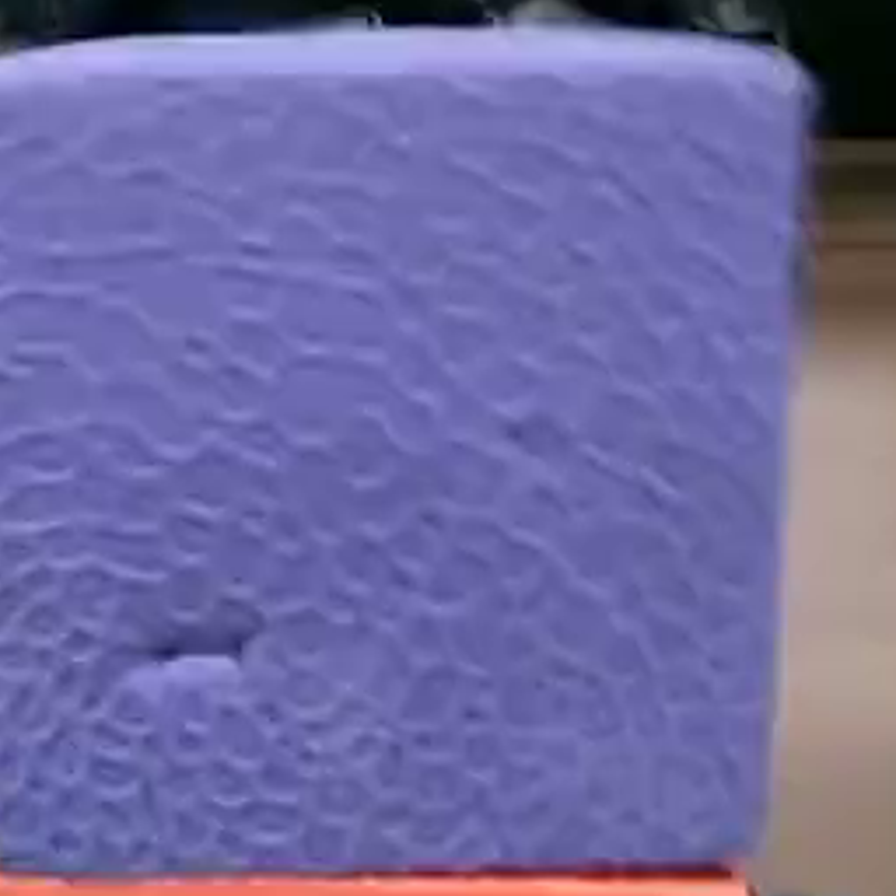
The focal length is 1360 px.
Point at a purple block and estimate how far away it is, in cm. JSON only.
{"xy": [362, 355], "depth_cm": 9.0}
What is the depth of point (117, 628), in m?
0.096
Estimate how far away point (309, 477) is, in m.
0.093
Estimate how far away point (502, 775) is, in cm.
9.8
